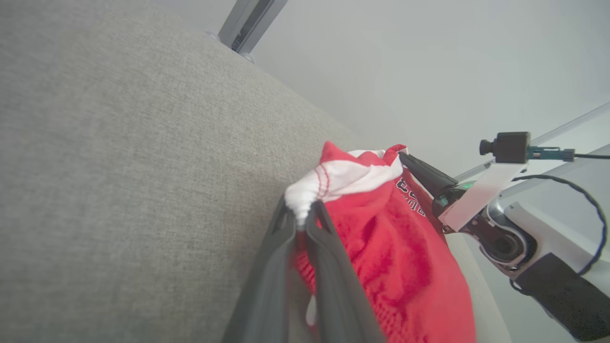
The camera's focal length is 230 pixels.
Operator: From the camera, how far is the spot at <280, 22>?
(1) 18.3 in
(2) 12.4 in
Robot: 1
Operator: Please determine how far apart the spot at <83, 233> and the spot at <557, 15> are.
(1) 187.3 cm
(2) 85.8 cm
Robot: 2
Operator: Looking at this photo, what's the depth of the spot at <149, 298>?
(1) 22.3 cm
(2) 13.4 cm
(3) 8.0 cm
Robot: 3
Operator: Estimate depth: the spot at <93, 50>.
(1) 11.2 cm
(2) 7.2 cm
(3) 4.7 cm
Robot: 1
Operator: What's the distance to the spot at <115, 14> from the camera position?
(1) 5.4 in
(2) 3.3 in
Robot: 1
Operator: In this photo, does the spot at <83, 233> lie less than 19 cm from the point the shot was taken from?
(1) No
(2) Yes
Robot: 2
